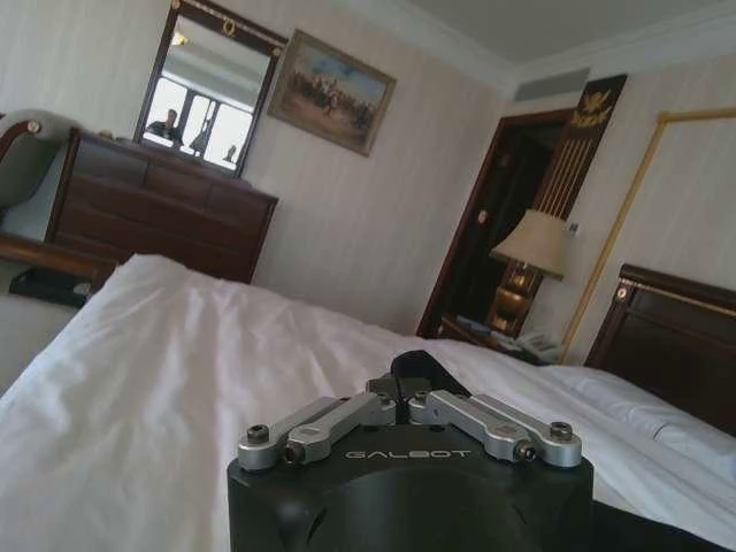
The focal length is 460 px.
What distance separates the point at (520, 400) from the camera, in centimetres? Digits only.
125
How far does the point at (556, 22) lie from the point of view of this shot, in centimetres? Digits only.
279
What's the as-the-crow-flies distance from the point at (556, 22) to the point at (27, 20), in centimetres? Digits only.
312
